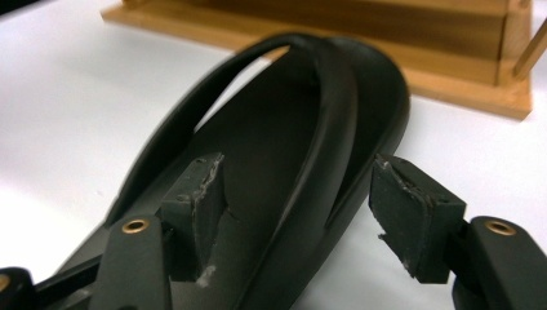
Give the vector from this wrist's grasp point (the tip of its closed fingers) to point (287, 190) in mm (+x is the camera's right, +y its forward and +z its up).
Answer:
(-2, 33, -12)

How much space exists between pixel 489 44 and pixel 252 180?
0.836ft

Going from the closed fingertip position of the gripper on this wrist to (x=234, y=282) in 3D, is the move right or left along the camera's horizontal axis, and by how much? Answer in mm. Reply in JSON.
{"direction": "left", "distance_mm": 25}

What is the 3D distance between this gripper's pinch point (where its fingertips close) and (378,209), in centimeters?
3.5

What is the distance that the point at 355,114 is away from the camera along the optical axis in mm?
143

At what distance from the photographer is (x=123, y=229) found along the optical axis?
2.49 inches

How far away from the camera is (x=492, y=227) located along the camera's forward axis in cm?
6.3

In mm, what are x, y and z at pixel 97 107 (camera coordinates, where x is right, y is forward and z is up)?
(-155, 245, 41)

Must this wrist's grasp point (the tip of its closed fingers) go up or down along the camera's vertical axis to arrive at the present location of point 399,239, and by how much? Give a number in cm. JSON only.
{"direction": "down", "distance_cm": 1.8}

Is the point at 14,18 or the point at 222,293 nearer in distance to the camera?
the point at 222,293

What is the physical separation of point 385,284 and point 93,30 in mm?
419

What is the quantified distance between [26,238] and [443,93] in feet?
0.966

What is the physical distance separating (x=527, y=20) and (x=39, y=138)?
446 mm

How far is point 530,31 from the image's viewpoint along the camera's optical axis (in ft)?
0.826

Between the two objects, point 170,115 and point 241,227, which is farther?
point 170,115

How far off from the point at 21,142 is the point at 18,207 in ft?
0.229

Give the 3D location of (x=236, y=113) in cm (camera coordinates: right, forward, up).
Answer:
(-2.4, 18.6, 2.8)

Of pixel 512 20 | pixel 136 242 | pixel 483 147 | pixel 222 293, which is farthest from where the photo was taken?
pixel 512 20

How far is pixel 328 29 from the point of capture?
29.3 cm

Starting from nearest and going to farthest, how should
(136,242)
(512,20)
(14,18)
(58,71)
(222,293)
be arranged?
(136,242) → (222,293) → (512,20) → (58,71) → (14,18)

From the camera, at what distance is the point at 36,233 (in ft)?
0.552

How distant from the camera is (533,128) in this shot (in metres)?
0.190

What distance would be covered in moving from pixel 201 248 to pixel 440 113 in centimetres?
20.3

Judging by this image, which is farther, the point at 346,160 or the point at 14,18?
the point at 14,18

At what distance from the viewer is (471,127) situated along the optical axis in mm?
195

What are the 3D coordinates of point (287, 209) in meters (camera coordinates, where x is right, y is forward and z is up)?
(0.006, 0.112, -0.022)

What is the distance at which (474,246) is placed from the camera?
0.197 feet
